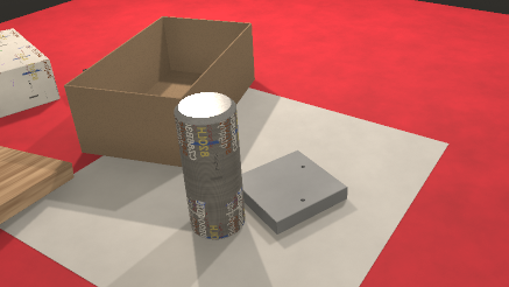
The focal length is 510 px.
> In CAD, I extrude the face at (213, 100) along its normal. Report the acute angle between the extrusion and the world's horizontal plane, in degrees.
90
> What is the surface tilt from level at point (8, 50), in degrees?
0
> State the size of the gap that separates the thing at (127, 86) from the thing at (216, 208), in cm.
8
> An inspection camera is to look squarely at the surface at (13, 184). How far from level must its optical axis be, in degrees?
82
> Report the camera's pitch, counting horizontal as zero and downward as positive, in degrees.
33
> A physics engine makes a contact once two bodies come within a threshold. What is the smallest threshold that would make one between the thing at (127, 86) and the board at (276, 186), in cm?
7
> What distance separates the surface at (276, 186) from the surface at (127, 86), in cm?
29
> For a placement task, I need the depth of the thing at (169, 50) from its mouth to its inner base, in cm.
9
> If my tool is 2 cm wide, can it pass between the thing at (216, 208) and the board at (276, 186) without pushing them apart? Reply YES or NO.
NO.
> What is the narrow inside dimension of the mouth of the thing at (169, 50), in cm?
14
